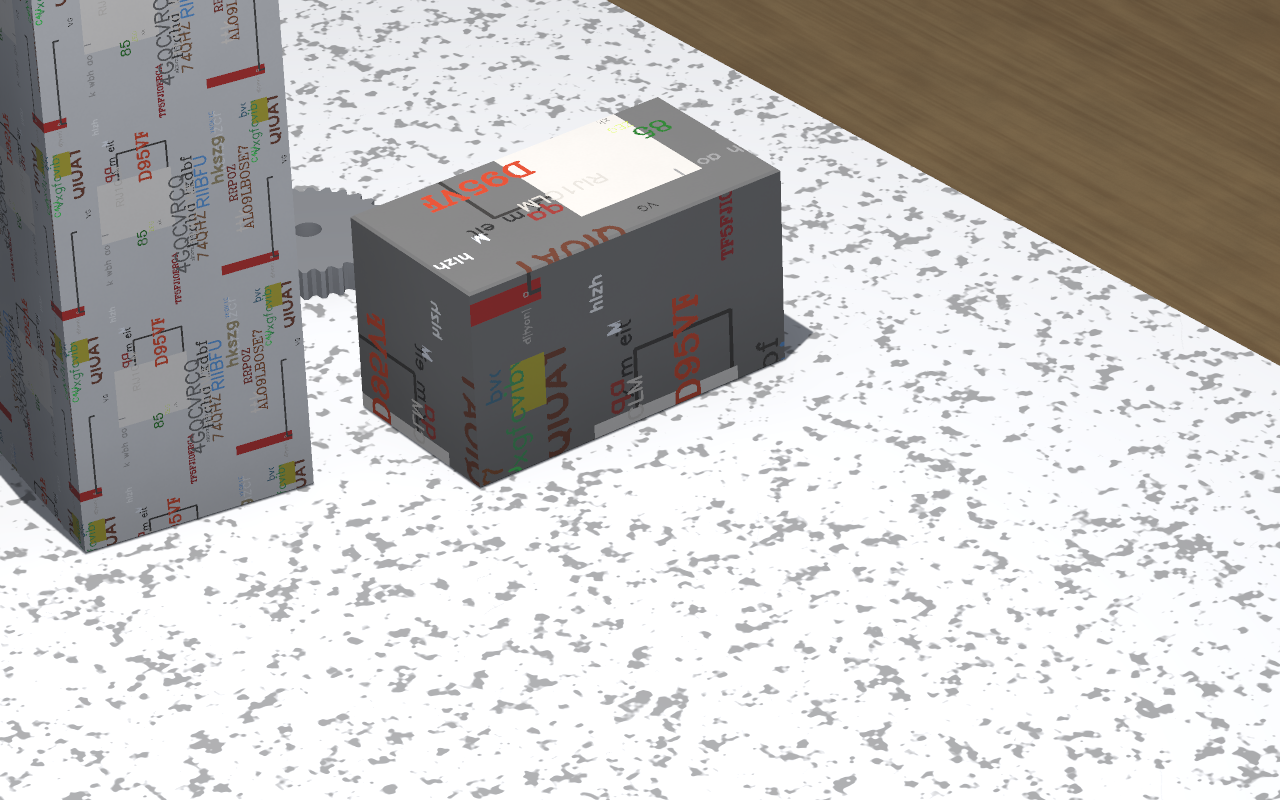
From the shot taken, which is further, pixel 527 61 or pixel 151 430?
pixel 527 61

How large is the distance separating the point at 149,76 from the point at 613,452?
0.200m

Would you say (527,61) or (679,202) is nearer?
(679,202)

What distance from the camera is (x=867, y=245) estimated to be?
6.135 feet

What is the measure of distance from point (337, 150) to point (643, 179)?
19.2cm

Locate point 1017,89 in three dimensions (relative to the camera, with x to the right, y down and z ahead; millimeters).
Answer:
(230, -189, 3566)

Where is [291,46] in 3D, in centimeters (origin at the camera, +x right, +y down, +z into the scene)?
(-11.9, -12.1, 199.9)

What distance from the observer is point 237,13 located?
65.67 inches

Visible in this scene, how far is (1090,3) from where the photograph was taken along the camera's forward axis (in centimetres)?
365.9

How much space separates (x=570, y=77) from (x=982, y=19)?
5.557 feet

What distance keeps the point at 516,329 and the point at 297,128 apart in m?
0.238

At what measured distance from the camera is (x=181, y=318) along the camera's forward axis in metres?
1.707

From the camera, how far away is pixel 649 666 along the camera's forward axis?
5.476 ft

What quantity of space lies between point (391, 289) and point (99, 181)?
0.391ft

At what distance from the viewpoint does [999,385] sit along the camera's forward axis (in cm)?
179.4

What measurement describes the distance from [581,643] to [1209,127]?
1886 mm

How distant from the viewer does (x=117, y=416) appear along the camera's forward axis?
5.617ft

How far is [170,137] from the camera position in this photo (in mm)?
1676

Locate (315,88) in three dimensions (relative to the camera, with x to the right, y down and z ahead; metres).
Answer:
(-0.109, -0.105, 1.973)

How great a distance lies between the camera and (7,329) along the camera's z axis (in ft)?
5.700
